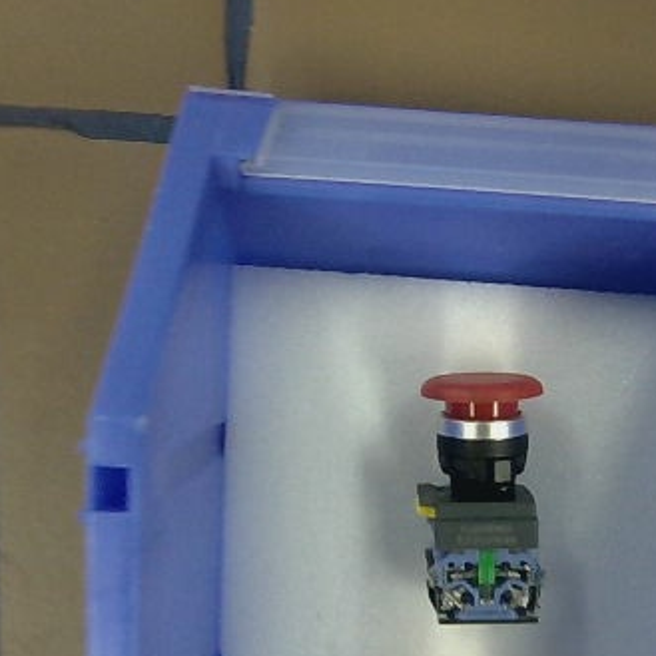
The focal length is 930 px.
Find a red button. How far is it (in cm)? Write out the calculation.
Pixel: (469, 395)
Edge pixels: (423, 396), (537, 396)
Span in pixels = 537 - 423 = 114 px
Actual span ≈ 3.5 cm
Depth = focal length * actual span / span in pixels = 930 * 3.5 / 114 = 28.6 cm
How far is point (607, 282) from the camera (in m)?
0.308
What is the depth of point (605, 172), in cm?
27.5
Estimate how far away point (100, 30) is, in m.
0.327
